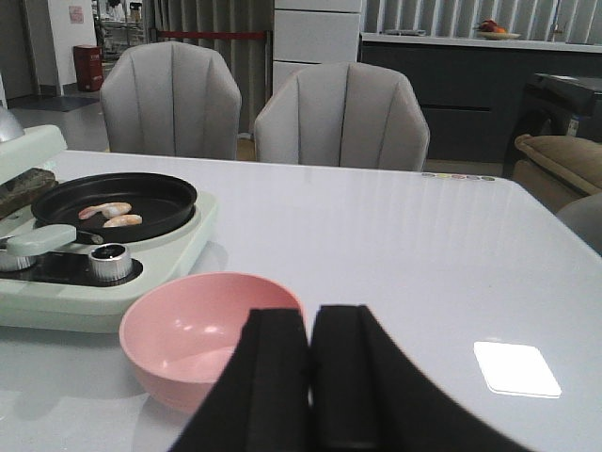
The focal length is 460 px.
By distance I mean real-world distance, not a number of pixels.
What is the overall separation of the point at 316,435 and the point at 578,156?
4.938ft

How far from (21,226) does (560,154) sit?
1.423m

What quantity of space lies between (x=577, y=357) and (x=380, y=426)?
0.419m

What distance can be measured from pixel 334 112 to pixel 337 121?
28 millimetres

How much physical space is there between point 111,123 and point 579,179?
1.473 meters

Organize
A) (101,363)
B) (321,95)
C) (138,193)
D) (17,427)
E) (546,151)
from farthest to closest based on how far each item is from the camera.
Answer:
(546,151) → (321,95) → (138,193) → (101,363) → (17,427)

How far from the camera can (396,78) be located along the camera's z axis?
4.179ft

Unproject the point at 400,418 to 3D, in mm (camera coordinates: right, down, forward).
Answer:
(15, 31, 70)

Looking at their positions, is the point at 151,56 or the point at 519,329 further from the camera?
the point at 151,56

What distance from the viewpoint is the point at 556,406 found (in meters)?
0.357

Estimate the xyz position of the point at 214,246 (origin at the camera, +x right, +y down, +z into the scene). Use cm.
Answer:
(-10.4, 3.9, 57.6)

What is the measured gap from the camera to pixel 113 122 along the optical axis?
1623 mm

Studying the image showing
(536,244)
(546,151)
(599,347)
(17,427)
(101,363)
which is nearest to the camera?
(17,427)

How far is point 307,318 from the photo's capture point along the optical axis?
44.0cm

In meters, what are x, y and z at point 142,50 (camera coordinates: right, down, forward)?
(-0.564, -0.595, 1.687)

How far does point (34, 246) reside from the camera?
351 millimetres

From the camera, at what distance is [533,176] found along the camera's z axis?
1.480 m

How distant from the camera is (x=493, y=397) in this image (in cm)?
36.2

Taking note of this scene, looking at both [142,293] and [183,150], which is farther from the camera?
[183,150]

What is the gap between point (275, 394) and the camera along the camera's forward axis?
0.261ft

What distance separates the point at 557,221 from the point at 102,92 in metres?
1.449

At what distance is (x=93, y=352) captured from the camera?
38.8 centimetres

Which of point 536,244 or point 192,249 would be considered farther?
point 536,244
